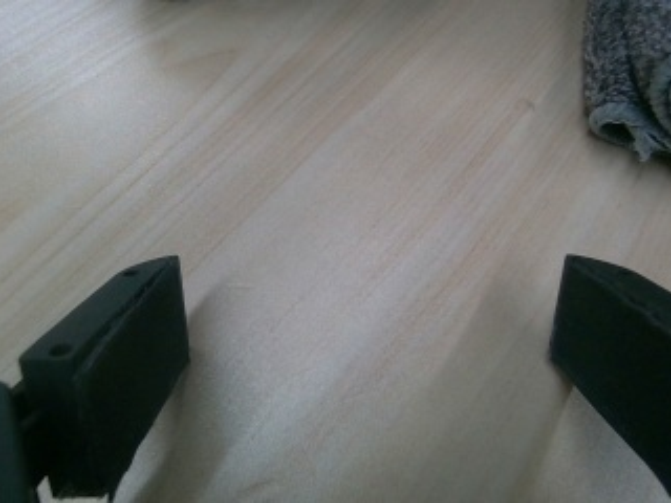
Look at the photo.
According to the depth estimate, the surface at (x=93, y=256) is 0.113 m from the camera.
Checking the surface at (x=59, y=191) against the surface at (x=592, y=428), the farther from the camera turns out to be the surface at (x=59, y=191).
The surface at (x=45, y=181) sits 0.124 m from the camera.
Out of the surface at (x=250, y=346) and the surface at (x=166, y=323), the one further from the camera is the surface at (x=250, y=346).
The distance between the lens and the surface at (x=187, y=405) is 0.097 m.
